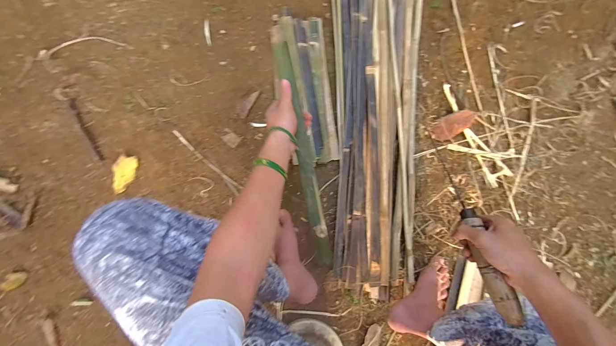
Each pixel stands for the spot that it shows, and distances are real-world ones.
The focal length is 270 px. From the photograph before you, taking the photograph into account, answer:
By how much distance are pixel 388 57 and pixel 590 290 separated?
0.875 metres

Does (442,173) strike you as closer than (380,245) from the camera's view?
No

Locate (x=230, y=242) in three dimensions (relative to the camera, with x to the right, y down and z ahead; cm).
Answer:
(-9.8, 8.9, 34.5)

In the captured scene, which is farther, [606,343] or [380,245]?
[380,245]

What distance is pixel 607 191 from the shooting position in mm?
810

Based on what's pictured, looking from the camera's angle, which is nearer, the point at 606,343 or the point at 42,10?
the point at 606,343

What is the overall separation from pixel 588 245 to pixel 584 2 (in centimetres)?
75.0

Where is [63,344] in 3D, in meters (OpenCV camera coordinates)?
(-0.614, 0.431, 0.682)

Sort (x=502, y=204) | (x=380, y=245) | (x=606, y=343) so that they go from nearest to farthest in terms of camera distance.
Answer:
(x=606, y=343) → (x=380, y=245) → (x=502, y=204)

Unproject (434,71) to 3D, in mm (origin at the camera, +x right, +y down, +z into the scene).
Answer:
(379, -304, 811)

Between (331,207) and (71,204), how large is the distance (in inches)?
27.19

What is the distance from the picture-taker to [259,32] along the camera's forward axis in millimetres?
800

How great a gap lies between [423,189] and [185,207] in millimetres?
664

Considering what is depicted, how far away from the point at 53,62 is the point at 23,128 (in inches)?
7.76

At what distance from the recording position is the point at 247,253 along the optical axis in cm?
34.6

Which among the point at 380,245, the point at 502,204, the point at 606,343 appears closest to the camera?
the point at 606,343

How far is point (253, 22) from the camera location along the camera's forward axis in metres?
0.804

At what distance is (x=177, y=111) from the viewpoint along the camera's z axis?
0.750m

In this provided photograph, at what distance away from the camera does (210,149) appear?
737 millimetres

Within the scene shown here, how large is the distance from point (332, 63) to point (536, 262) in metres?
0.640

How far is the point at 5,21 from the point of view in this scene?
778 millimetres

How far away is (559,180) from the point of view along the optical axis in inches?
32.07

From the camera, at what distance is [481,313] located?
544mm
